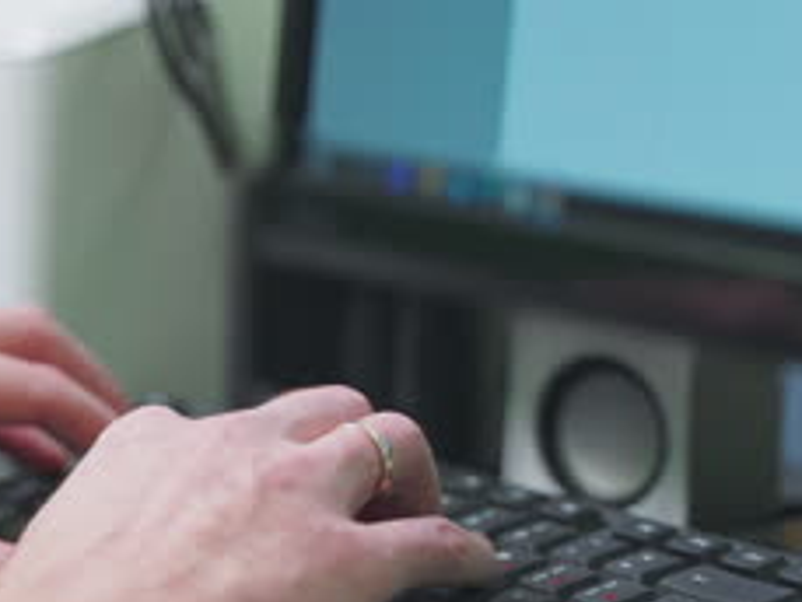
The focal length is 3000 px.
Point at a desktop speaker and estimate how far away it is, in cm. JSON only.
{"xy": [642, 421], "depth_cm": 84.1}
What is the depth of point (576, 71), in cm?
77.6
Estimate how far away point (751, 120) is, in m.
0.74
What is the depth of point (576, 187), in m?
0.78
